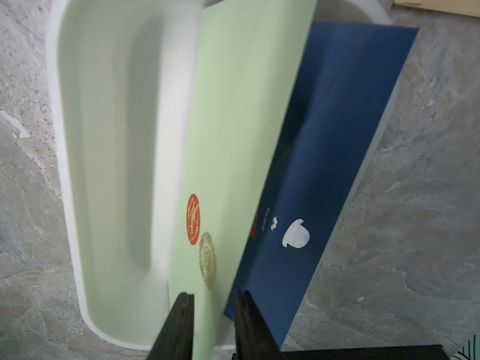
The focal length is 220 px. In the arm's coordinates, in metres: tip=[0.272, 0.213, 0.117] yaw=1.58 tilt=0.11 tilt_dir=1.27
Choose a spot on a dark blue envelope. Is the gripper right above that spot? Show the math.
Dark blue envelope: at (333, 152)
Spot straight below the gripper: (211, 303)
Error right in the image ≈ 0.068 m
Error up in the image ≈ 0.044 m
Image right, in the arm's axes = (cos(yaw), sin(yaw)) = (cos(1.58), sin(1.58)) = (-0.009, 1.000)
Image up, in the arm's axes = (-sin(yaw), cos(yaw)) = (-1.000, -0.009)
Move = error right × image right + error up × image up = 0.068 × (-0.009, 1.000) + 0.044 × (-1.000, -0.009) = (-0.045, 0.068) m
Goal = tip + move = (0.272, 0.213) + (-0.045, 0.068) = (0.227, 0.281) m
Distance to move = √((-0.045)² + 0.068²) = 0.082 m
Lined up (within 0.02 m)? 0.082 ≥ 0.02, so no
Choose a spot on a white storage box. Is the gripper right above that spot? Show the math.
White storage box: at (58, 118)
Spot straight below the gripper: (211, 303)
Error right in the image ≈ -0.065 m
Error up in the image ≈ 0.063 m
Image right, in the arm's axes = (cos(yaw), sin(yaw)) = (cos(1.58), sin(1.58)) = (-0.009, 1.000)
Image up, in the arm's axes = (-sin(yaw), cos(yaw)) = (-1.000, -0.009)
Move = error right × image right + error up × image up = -0.065 × (-0.009, 1.000) + 0.063 × (-1.000, -0.009) = (-0.062, -0.066) m
Goal = tip + move = (0.272, 0.213) + (-0.062, -0.066) = (0.210, 0.147) m
Distance to move = √((-0.062)² + (-0.066)²) = 0.091 m
Lined up (within 0.02 m)? 0.091 ≥ 0.02, so no
